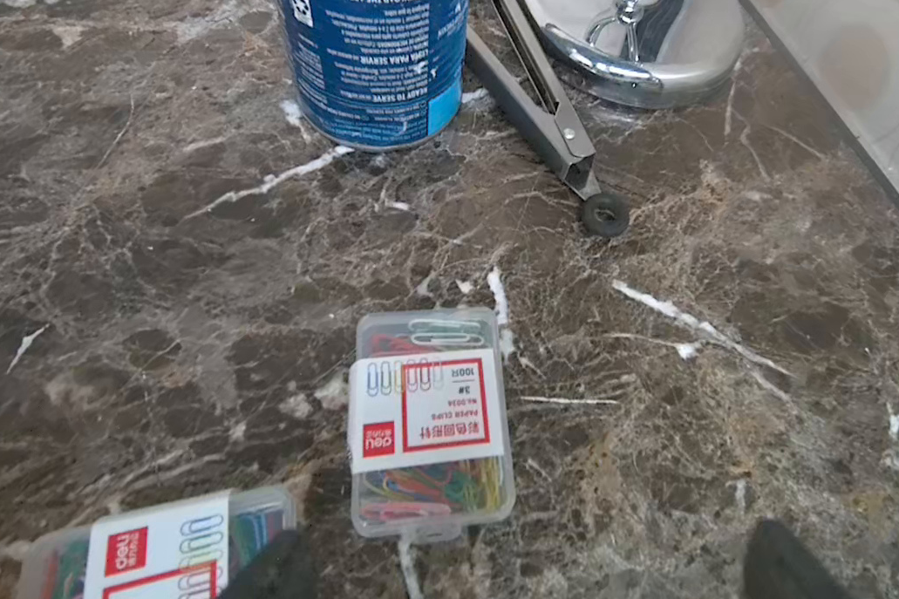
### Was the camera aimed too far right to have the chrome hook stand near [634, 9] centred?
Options: yes | no
no

### Does the left half of the photo contain less or more of the chrome hook stand near [634, 9] than the right half?
Options: more | less
less

